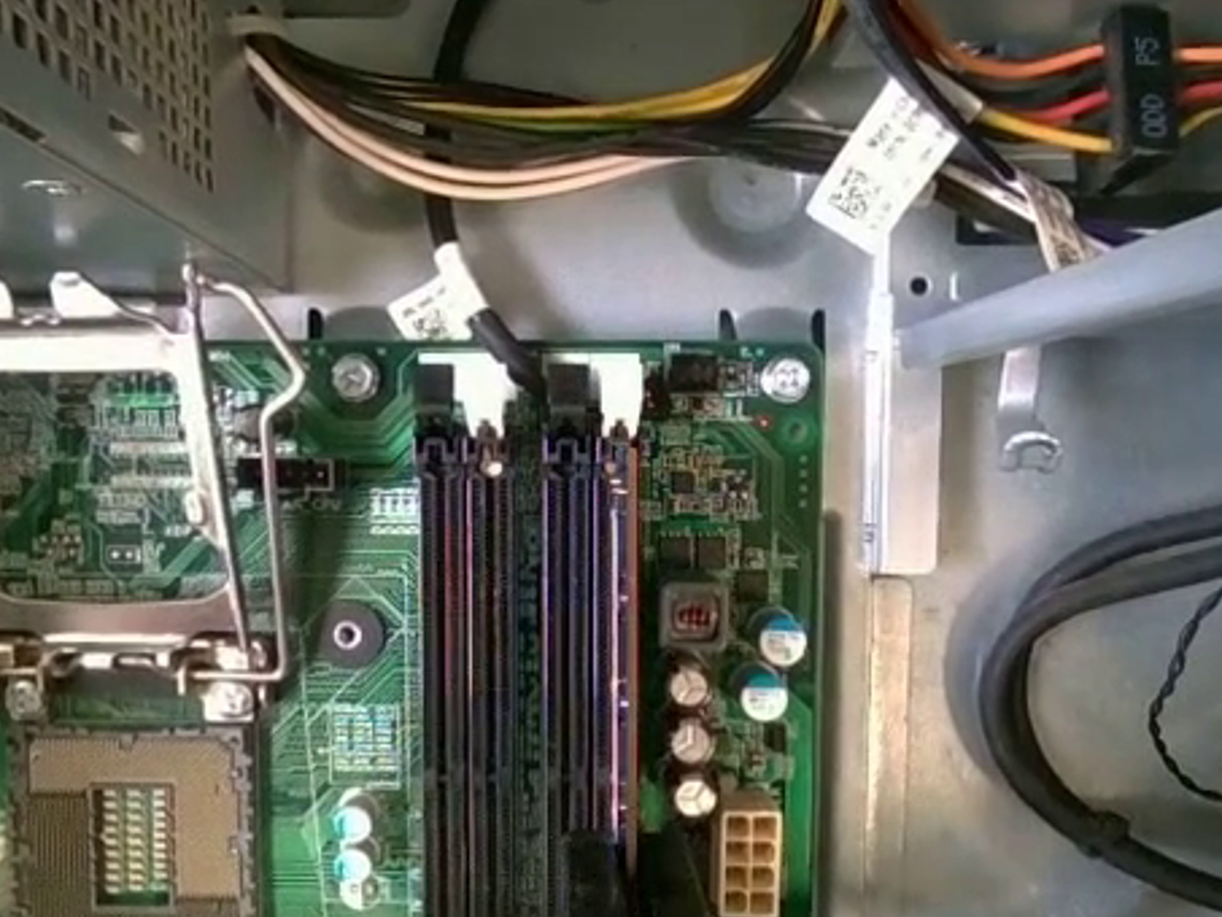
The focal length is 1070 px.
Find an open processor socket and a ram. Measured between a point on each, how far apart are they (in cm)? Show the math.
Open processor socket: pixel (133, 834), depth ≈ 18.5 cm
Ram: pixel (627, 659), depth ≈ 17.0 cm
Offset in the image plane ≈ 9.1 cm
Depth offset = 18.5 − 17.0 = 1.5 cm
Distance = √(offset in the image plane² + depth offset²) = √(9.1² + 1.5²) = 9.2 cm
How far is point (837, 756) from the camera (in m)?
0.20
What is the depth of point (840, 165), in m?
0.15
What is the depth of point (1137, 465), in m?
0.19
